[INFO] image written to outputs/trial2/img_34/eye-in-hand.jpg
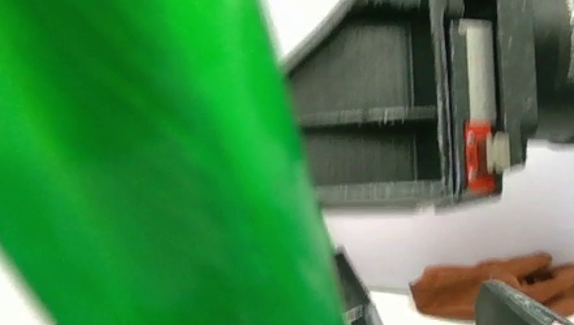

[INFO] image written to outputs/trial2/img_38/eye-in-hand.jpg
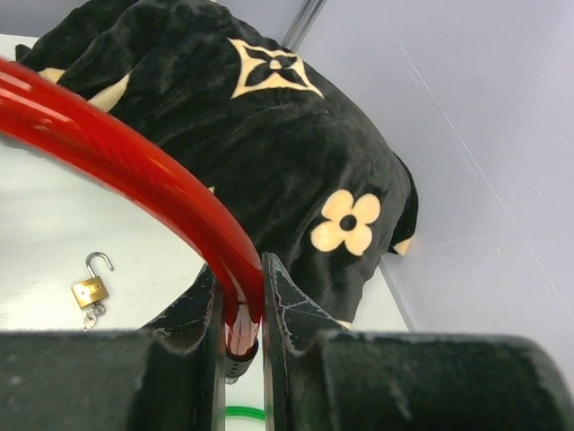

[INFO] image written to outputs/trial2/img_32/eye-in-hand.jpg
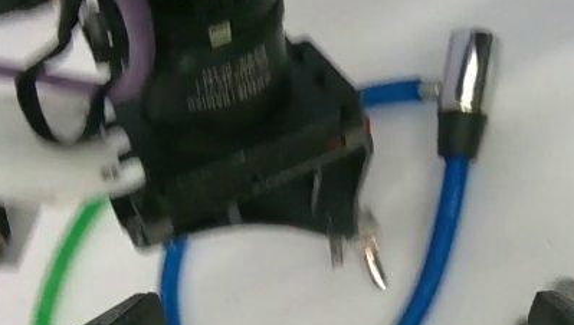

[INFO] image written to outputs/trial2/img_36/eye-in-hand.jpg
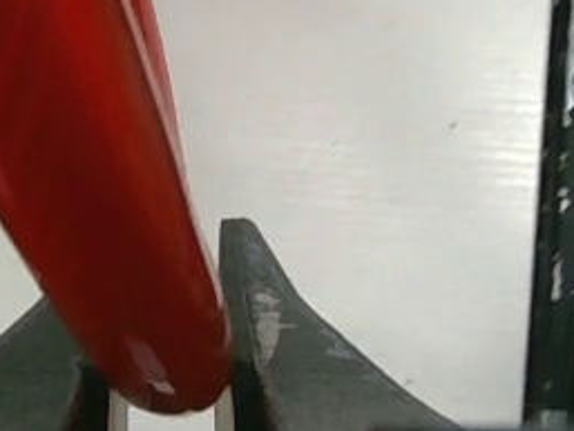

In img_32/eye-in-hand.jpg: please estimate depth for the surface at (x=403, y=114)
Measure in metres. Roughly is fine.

The depth is 0.33m.

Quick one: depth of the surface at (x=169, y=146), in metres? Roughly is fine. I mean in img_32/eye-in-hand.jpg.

The camera is 0.22m from the surface at (x=169, y=146).

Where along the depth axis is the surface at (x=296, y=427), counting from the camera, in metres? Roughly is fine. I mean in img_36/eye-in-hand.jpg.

0.07m.

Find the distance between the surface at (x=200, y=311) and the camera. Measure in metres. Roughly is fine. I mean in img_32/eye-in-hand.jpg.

Approximately 0.38m.

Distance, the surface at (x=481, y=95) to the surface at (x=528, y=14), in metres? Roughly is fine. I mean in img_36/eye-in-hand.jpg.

The distance is about 0.03m.

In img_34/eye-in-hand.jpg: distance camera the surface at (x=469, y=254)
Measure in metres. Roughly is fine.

Approximately 0.80m.

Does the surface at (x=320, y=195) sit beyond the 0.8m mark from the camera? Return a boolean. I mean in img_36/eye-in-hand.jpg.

False

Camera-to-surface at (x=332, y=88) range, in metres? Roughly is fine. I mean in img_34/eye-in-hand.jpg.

The depth is 0.17m.

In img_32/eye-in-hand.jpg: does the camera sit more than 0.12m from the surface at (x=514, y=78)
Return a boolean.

True

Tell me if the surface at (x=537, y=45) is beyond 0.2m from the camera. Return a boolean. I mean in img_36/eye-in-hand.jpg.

True

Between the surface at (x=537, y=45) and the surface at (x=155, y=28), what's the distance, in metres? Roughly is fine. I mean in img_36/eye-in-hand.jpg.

It's about 0.15m.

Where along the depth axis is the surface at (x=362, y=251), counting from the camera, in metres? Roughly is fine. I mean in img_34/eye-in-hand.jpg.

Roughly 0.93m from the viewpoint.

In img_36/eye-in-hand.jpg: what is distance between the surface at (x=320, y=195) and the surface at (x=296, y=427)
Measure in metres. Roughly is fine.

0.32m or so.

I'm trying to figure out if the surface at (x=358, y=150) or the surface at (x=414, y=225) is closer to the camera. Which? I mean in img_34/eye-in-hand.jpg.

The surface at (x=358, y=150) is closer to the camera.

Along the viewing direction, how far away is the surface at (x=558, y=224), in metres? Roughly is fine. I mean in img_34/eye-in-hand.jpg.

It's about 0.70m away.

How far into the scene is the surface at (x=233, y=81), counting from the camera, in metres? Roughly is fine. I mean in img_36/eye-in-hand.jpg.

About 0.38m from the camera.

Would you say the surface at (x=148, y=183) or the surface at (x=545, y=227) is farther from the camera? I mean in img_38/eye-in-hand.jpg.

the surface at (x=545, y=227)

